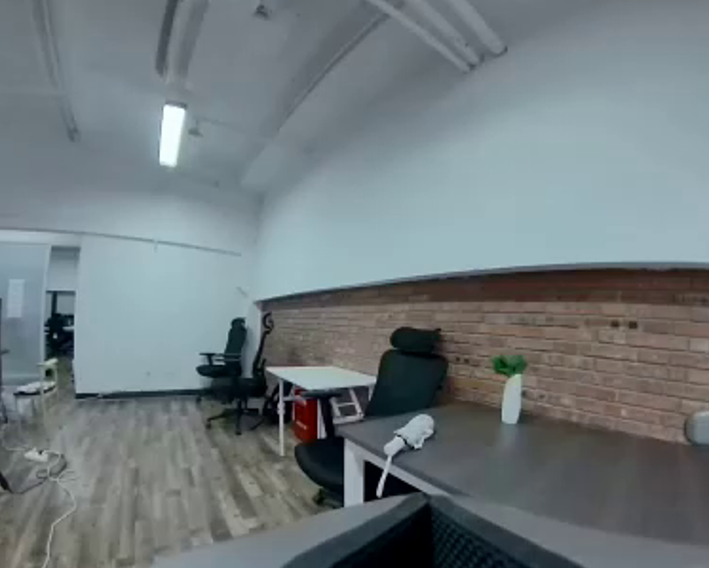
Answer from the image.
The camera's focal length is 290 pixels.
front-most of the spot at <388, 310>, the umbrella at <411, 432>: umbrella at <411, 432>
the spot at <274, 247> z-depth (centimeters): 383
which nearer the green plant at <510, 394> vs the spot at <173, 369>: green plant at <510, 394>
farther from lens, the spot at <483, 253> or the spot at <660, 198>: spot at <483, 253>
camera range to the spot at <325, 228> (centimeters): 272
